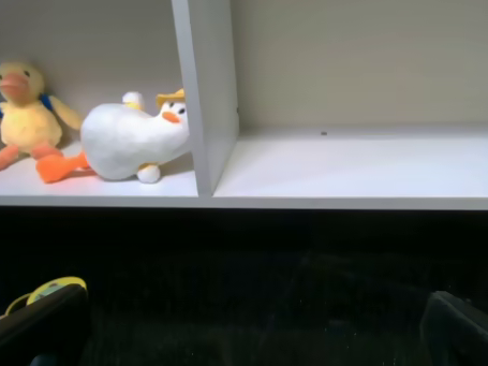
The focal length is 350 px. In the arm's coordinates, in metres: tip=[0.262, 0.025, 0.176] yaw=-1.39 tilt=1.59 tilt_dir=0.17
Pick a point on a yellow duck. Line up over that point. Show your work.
Yellow duck: pixel (19, 112)
Spot straight below the gripper: below the picture
Offset right in the picture ≈ -0.284 m
Offset up in the picture ≈ 0.324 m
Picture right, in the arm's axes = (cos(yaw), sin(yaw)) = (cos(-1.39), sin(-1.39)) = (0.180, -0.984)
Picture up, in the arm's axes = (-sin(yaw), cos(yaw)) = (0.984, 0.180)
Move = offset right · picture right + offset up · picture up = -0.284 · (0.180, -0.984) + 0.324 · (0.984, 0.180) = (0.268, 0.338) m
Target = tip + move = (0.262, 0.025) + (0.268, 0.338) = (0.530, 0.363) m
Distance to move = √(0.268² + 0.338²) = 0.431 m
Lined up before moving (within 0.02 m)? 0.431 ≥ 0.02, so no
